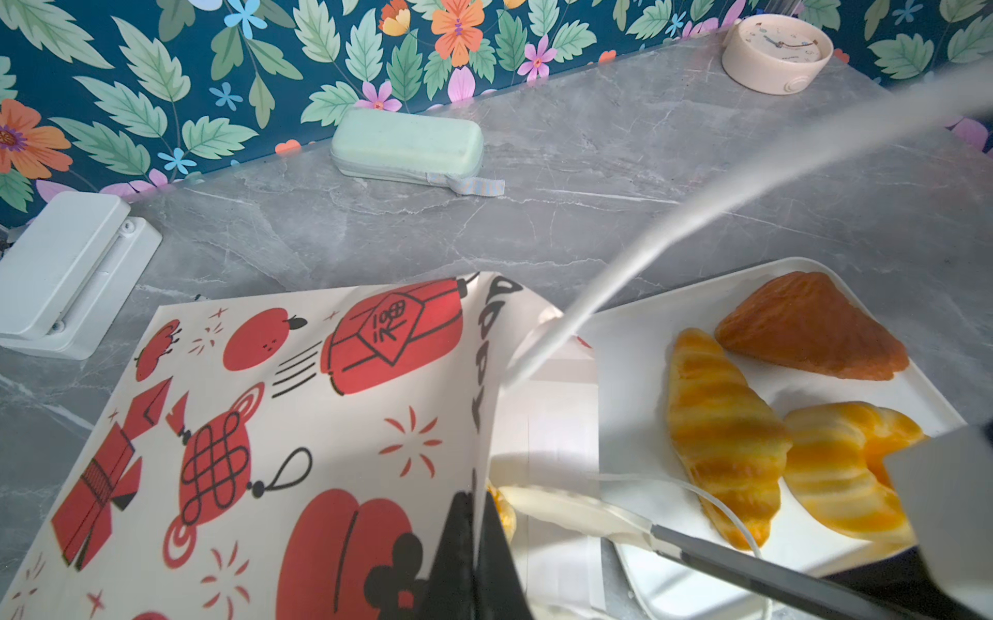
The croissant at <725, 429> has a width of 7 centimetres.
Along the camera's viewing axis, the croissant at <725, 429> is 24 centimetres out.
